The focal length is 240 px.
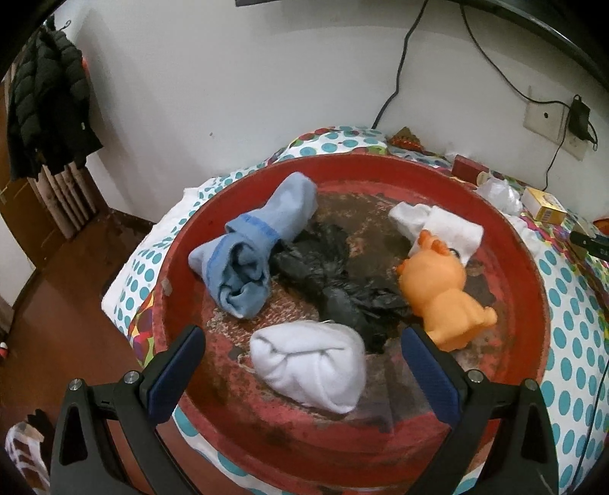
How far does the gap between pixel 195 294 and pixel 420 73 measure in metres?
0.464

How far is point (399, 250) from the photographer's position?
0.206m

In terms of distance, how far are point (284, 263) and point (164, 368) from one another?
11.2 cm

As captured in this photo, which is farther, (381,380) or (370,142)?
(370,142)

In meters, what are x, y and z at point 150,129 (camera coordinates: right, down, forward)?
(-0.574, -0.453, 0.661)

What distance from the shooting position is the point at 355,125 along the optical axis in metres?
0.417

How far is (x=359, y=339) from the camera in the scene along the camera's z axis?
0.115 m

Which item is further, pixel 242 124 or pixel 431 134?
pixel 242 124

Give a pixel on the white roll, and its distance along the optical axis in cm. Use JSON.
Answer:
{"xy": [310, 364], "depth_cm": 9.6}

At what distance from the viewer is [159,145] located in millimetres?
706

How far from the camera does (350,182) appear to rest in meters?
0.292

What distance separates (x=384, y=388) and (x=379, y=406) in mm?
13

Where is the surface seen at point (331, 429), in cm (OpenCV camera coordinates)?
(1.6, 10.7, 10.7)

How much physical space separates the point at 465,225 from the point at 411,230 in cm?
4.8

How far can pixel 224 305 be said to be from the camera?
143 mm

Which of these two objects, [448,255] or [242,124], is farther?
[242,124]

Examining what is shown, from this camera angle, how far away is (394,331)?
15.0 cm

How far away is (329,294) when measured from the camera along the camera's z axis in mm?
144
